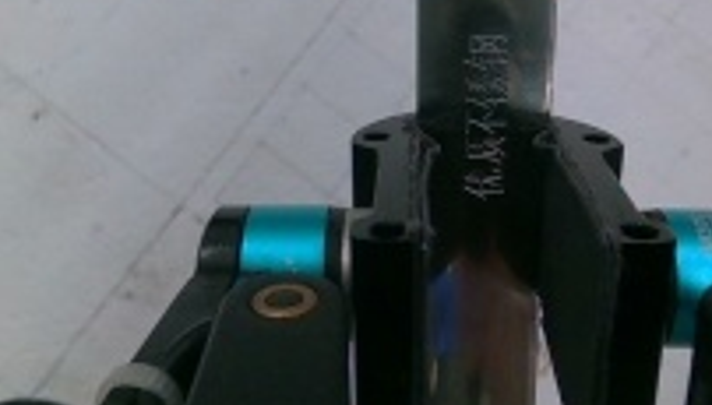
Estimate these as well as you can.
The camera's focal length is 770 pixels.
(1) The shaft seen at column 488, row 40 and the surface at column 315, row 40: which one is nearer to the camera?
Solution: shaft seen at column 488, row 40
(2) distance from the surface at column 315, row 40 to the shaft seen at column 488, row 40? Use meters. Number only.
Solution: 0.13
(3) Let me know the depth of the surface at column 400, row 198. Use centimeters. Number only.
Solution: 8
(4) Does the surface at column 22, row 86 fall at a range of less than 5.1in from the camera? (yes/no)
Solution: No
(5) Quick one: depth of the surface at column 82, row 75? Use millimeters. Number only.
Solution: 216
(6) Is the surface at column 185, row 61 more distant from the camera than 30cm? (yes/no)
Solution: No
